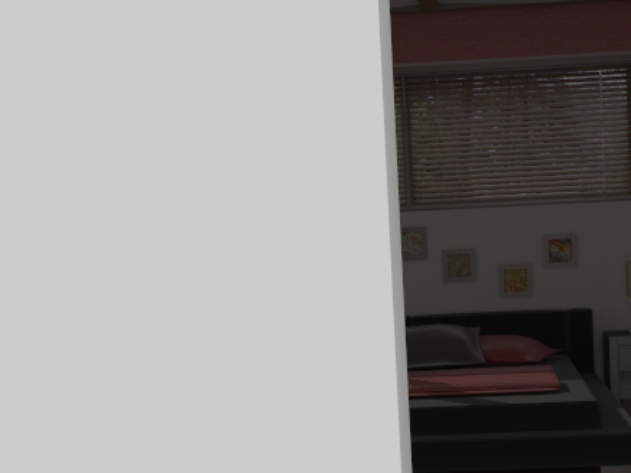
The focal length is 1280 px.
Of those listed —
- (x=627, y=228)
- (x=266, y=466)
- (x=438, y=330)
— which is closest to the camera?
(x=266, y=466)

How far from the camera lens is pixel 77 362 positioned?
5.17 ft

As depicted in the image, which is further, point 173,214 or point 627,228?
point 627,228

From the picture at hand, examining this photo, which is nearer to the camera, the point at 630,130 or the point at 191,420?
the point at 191,420

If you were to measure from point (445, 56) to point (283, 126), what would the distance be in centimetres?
647

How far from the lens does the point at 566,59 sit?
26.1ft

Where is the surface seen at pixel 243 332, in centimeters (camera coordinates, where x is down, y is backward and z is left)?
(12, -155, 9)

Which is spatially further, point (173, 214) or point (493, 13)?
point (493, 13)

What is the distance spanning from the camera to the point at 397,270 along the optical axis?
5.37ft

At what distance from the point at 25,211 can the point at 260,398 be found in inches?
14.3

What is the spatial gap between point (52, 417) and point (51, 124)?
35 cm

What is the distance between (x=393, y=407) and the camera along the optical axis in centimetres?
153

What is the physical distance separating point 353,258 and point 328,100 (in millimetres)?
189

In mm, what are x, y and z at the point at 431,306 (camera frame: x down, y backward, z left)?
(428, -7800, -706)

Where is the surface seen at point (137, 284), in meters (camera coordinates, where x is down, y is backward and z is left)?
(0.06, -1.57, 0.21)

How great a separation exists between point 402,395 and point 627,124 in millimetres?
6617

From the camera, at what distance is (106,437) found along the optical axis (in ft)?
5.16

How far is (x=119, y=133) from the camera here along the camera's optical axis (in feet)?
5.14

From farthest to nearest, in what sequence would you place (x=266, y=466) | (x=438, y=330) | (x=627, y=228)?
(x=627, y=228) > (x=438, y=330) > (x=266, y=466)

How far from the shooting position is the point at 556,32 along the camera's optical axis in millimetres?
7793

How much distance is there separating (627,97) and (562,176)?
63cm

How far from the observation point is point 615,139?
26.2ft

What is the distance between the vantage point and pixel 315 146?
1536mm
